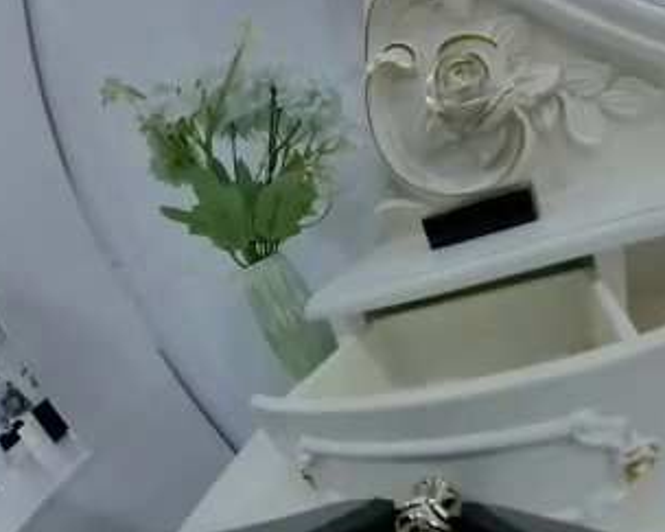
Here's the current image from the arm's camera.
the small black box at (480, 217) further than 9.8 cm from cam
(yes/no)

Yes.

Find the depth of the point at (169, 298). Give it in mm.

657 mm.

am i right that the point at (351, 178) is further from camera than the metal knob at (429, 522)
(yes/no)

Yes.

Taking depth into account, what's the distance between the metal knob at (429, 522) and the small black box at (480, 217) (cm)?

15.1 cm.

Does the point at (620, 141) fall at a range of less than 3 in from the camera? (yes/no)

No.

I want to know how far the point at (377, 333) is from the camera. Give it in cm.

20.5 cm.

